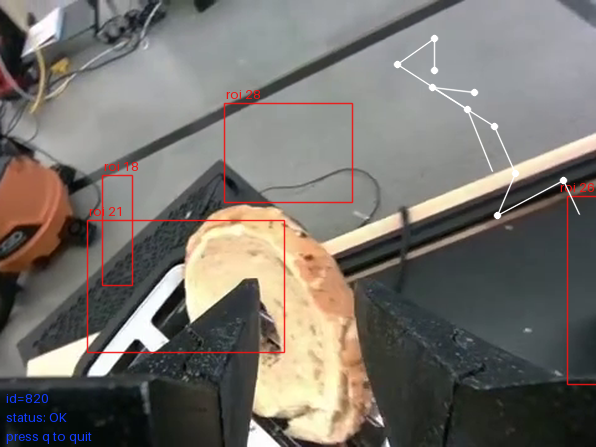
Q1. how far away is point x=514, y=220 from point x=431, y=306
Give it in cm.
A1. Approx. 11.4 centimeters.

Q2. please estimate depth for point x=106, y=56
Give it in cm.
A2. Approx. 235.8 centimeters.

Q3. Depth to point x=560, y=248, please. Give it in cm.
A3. Approx. 36.5 centimeters.

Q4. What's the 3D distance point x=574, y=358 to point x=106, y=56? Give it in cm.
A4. Approx. 270.1 centimeters.

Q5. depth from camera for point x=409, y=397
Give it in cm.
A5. Approx. 7.6 centimeters.

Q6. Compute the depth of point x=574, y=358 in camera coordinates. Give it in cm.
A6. Approx. 32.4 centimeters.

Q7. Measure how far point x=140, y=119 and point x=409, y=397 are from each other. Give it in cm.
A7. Approx. 213.9 centimeters.

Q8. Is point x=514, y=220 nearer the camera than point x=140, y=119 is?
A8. Yep.

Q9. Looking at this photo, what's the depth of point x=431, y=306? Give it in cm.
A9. Approx. 36.9 centimeters.

